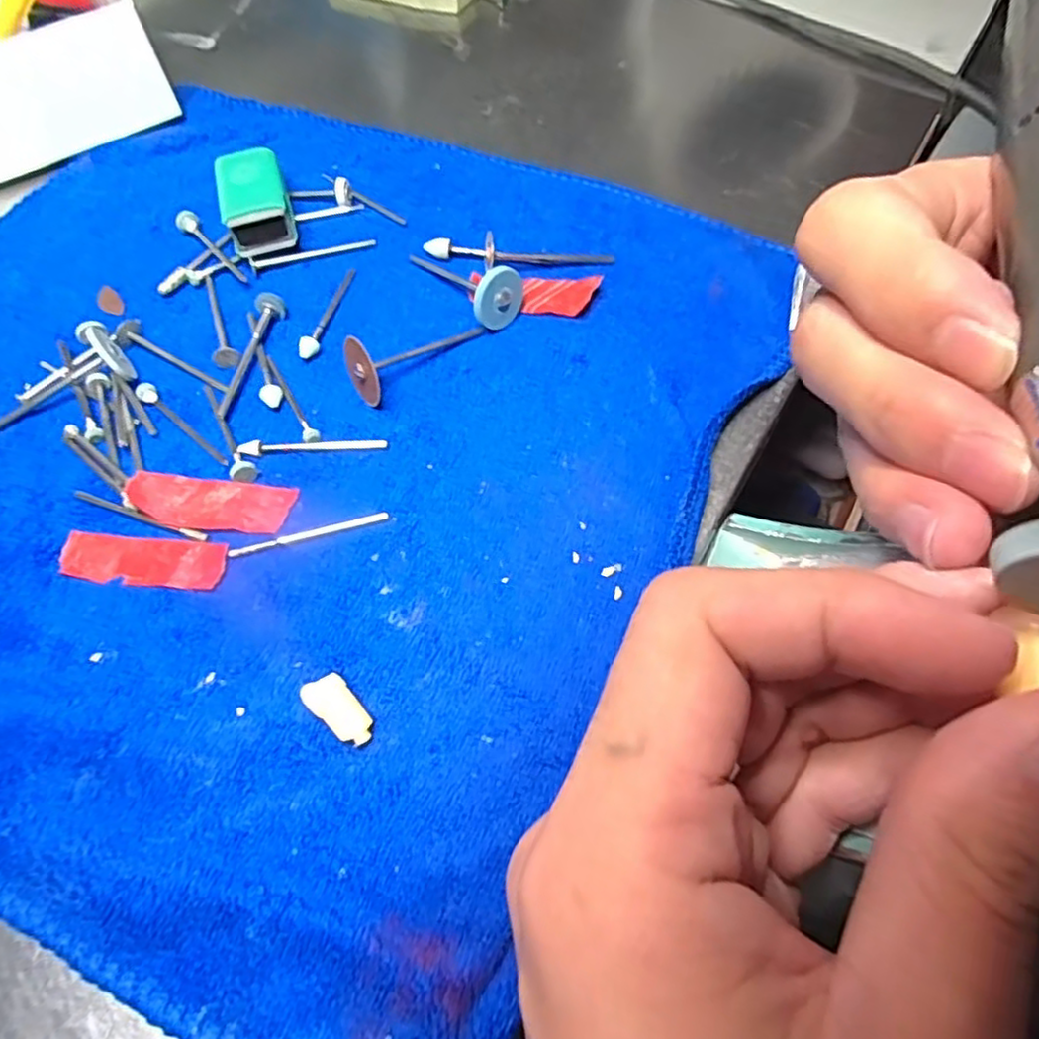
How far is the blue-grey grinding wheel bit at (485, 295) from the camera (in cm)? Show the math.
Endpoints: (411, 255), (493, 332)
Real span ≈ 3.8 cm
Span in pixels = sqrt((493 - 411)^2 + (332 - 255)^2) = 112 px
Focal length ≈ 670 px
Distance = focal length * real span / span in pixels = 670 * 3.8 / 112 = 22.7 cm
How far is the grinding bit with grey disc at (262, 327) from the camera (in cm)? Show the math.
Endpoints: (271, 293), (227, 420)
Real span ≈ 4.3 cm
Span in pixels = sqrt((271 - 227)^2 + (420 - 293)^2) = 134 px
Distance = focal length * real span / span in pixels = 670 * 4.3 / 134 = 21.5 cm
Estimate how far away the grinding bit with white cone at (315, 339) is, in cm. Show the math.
Endpoints: (350, 269), (307, 362)
Real span ≈ 3.4 cm
Span in pixels = sqrt((350 - 307)^2 + (362 - 269)^2) = 102 px
Distance = focal length * real span / span in pixels = 670 * 3.4 / 102 = 22.3 cm
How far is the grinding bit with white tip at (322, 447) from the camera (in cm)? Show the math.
Endpoints: (236, 448), (387, 448)
Real span ≈ 4.5 cm
Span in pixels = 387 - 236 = 151 px
Distance = focal length * real span / span in pixels = 670 * 4.5 / 151 = 20.0 cm
